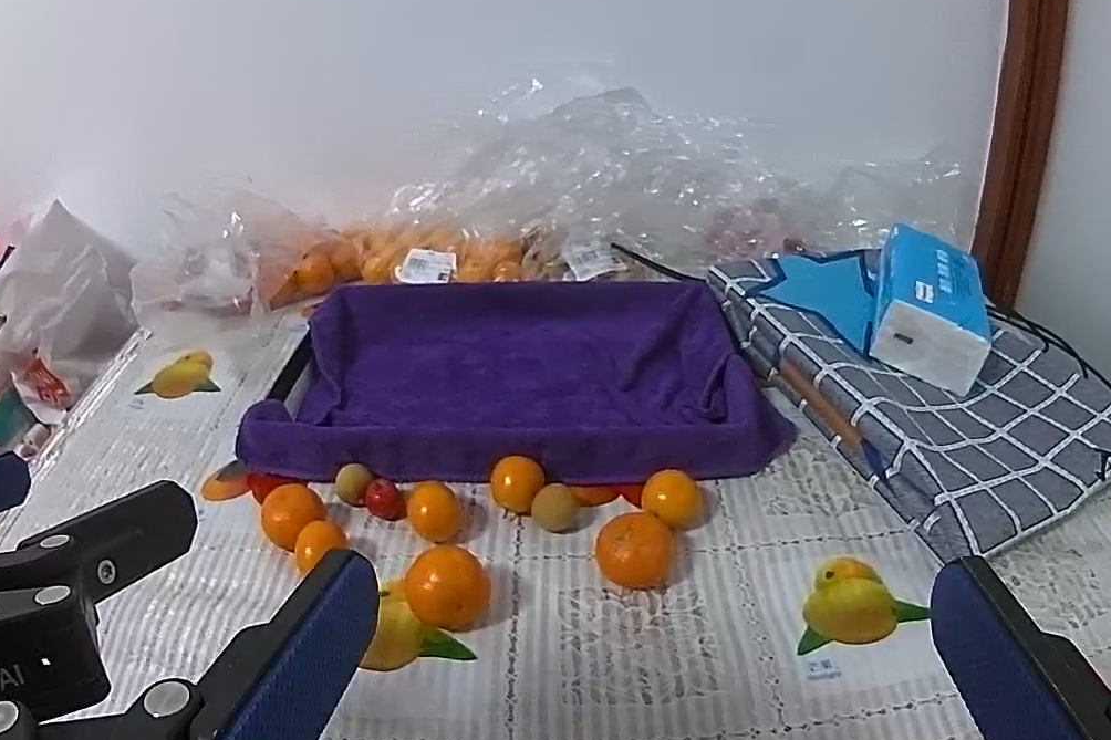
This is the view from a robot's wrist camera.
How wide should I open the fingers to get around the large orange at pixel [632, 549]? Reply in plain English. The real width of the large orange at pixel [632, 549] is roughly 4.2 cm.
ok so the purple towel at pixel [608, 384] and the large orange at pixel [632, 549], which one is further away from the camera in this shot
Reply in plain English. Between the purple towel at pixel [608, 384] and the large orange at pixel [632, 549], the more distant from the lens is the purple towel.
